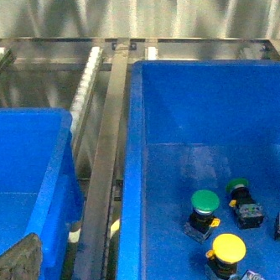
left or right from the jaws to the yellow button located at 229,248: right
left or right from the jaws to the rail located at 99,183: left
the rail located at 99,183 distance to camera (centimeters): 52
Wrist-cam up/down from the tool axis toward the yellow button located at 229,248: down
